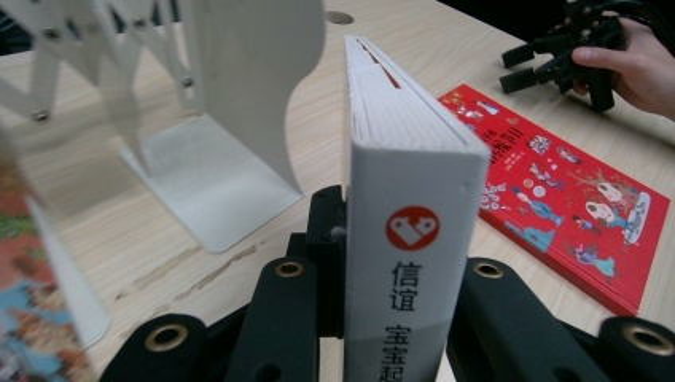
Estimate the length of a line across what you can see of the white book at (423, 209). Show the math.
Actual span ≈ 1.9 cm
Endpoints: (348, 209), (479, 209)
Span in pixels = 479 − 348 = 131 px
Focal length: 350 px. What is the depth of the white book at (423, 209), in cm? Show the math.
Depth = focal length × actual span / span in pixels = 350 × 1.9 / 131 = 5.1 cm
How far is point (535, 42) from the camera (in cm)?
47.2
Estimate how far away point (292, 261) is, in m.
0.077
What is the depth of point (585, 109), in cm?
46.5
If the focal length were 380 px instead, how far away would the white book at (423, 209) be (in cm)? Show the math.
Depth = focal length × actual span / span in pixels = 380 × 1.9 / 131 = 5.5 cm
